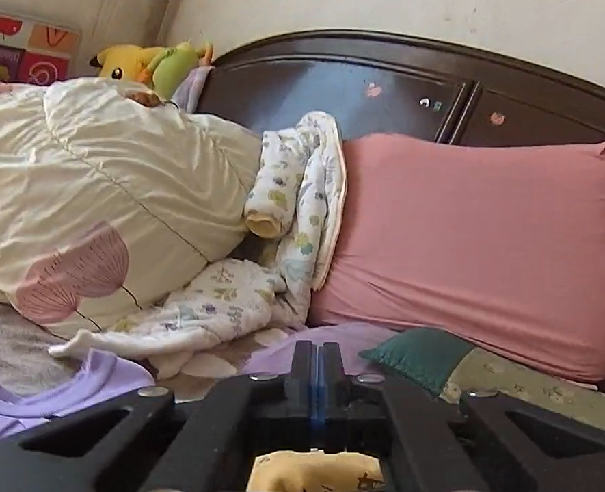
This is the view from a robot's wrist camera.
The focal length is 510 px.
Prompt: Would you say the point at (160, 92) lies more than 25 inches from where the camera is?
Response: yep

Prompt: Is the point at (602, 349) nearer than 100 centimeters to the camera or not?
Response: yep

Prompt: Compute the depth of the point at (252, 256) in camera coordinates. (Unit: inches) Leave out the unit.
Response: 36.7

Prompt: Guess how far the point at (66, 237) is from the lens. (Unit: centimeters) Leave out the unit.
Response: 62.6

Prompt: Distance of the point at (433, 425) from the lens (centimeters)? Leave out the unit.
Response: 8.6

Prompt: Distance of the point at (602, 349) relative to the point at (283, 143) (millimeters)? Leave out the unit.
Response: 654

